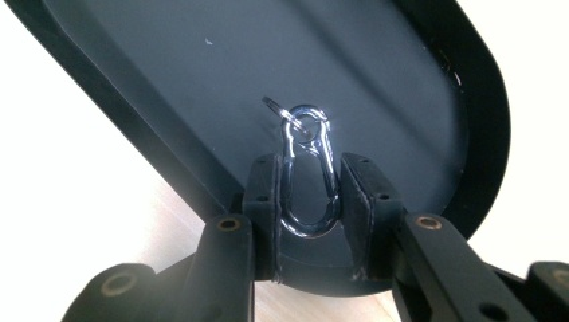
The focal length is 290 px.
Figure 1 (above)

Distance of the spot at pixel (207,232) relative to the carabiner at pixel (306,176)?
103 millimeters
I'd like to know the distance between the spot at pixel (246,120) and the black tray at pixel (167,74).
51 millimeters
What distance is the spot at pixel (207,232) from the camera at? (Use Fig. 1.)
70 millimeters
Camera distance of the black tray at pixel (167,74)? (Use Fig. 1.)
162 millimeters
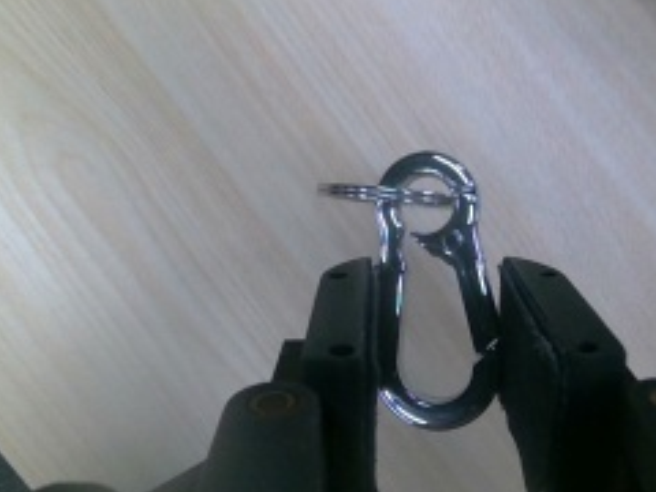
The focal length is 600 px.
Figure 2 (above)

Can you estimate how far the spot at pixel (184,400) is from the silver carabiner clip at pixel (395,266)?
87 millimeters
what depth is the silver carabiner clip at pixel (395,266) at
119 millimeters
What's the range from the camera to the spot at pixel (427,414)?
117 millimeters
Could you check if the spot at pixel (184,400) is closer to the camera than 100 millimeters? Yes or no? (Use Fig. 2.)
no
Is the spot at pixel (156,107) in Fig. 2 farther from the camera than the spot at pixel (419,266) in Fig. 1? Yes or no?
yes
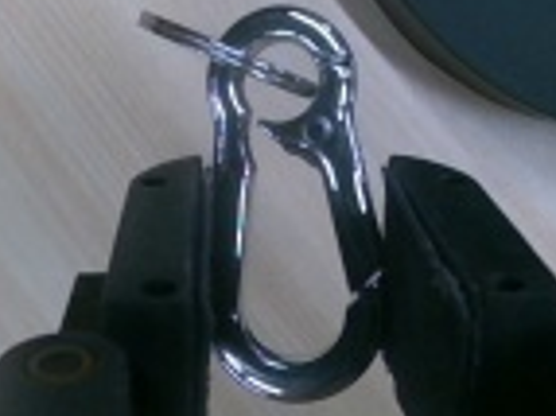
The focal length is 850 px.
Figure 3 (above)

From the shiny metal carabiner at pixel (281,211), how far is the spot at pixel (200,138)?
28 millimeters
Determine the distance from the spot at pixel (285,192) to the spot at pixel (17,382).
148 millimeters
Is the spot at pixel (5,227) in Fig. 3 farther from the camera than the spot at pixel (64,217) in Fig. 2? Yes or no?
yes
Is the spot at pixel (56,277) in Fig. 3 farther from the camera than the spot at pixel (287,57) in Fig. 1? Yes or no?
yes
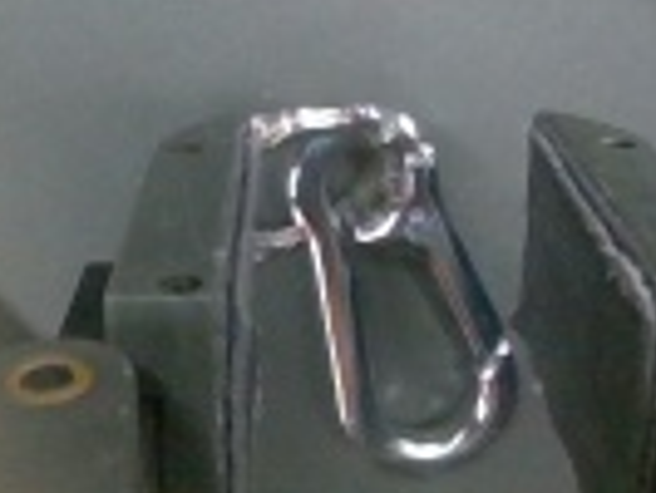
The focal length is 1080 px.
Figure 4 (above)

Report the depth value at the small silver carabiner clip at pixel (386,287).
141 millimeters
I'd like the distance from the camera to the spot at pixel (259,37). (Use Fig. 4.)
134 millimeters
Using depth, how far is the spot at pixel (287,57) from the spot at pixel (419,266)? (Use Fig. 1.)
131 millimeters
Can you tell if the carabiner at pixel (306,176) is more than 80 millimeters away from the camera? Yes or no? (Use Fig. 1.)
yes
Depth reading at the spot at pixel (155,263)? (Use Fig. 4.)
79 millimeters
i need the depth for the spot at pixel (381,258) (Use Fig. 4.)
140 millimeters
